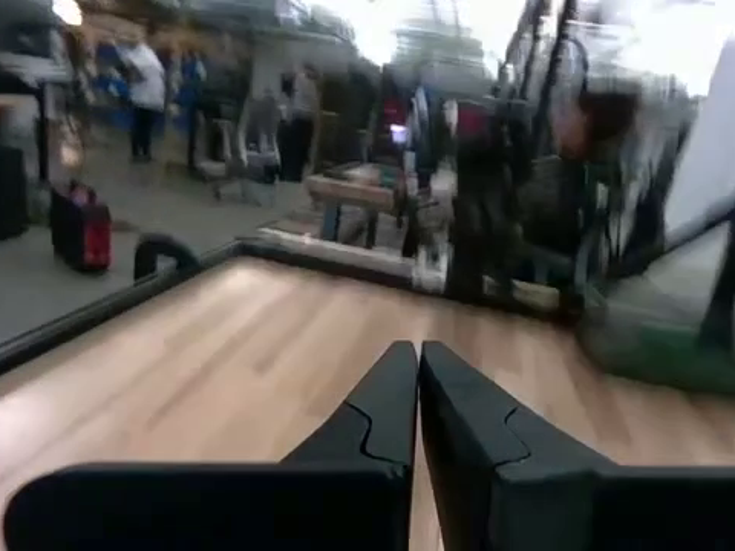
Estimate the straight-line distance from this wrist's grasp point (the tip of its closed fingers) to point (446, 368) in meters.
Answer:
0.020

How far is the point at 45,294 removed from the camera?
265.0cm

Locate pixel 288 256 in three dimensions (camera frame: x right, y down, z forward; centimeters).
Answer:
(-12.9, -3.1, 81.6)

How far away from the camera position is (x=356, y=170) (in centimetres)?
221.7

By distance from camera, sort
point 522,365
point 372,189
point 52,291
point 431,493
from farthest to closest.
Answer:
1. point 52,291
2. point 372,189
3. point 522,365
4. point 431,493

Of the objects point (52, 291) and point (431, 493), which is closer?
point (431, 493)

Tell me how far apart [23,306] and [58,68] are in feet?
8.957

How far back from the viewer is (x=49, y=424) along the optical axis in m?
0.361

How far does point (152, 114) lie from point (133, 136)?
326 mm

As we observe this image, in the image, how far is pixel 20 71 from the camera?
387.7 centimetres

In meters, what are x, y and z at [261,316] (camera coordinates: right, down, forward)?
(-0.128, 0.049, 0.599)

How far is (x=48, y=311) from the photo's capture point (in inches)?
97.71

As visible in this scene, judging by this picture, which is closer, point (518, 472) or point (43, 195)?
point (518, 472)

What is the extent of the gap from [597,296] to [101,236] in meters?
3.057

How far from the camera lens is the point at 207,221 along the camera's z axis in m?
4.564

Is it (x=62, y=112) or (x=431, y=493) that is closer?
(x=431, y=493)

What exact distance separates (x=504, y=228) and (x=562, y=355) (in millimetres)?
206

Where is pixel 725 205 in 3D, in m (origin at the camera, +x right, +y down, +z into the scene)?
(0.489, -0.095, 0.665)

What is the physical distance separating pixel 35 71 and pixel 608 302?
478.8 centimetres

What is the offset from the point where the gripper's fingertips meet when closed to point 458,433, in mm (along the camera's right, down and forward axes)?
(2, 3, -36)

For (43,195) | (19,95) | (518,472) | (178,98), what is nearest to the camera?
(518,472)

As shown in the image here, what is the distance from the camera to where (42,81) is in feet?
13.383

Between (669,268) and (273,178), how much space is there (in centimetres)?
498.0

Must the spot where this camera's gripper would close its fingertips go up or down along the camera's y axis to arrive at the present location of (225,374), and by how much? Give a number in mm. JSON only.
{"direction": "down", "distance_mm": 72}

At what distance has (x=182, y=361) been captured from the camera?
18.55 inches

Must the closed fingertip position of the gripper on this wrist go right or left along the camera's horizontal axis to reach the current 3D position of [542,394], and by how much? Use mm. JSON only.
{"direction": "right", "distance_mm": 173}

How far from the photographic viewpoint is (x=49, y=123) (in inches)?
165.97
